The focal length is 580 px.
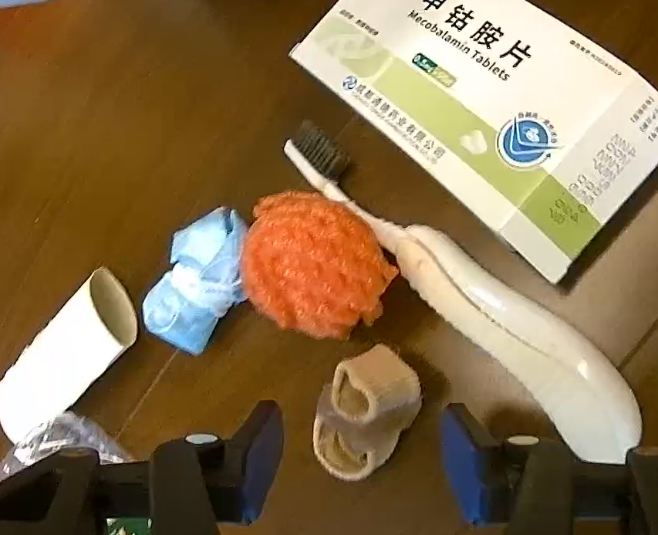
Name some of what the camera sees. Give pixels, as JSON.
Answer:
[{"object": "beige fabric band", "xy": [366, 418]}]

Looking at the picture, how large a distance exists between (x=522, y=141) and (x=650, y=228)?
0.055 metres

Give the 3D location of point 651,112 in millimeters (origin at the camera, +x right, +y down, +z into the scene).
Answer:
(104, -51, 164)

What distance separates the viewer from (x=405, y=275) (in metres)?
0.217

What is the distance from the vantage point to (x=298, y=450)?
0.232 m

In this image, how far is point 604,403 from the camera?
0.165m

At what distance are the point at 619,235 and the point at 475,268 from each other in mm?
53

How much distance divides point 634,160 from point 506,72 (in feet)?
0.177

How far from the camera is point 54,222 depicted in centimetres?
36.3

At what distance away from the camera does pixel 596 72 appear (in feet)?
0.565

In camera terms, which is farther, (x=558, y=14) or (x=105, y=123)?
(x=105, y=123)

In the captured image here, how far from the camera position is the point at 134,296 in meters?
0.302

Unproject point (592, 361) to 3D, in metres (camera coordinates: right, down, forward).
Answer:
(0.083, 0.029, 0.169)

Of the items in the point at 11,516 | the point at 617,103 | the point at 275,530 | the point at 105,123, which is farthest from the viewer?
the point at 105,123

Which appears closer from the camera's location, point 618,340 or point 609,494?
point 609,494

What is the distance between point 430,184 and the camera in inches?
8.94

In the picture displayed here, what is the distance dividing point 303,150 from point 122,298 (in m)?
0.129

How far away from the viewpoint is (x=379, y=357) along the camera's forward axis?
0.203 meters
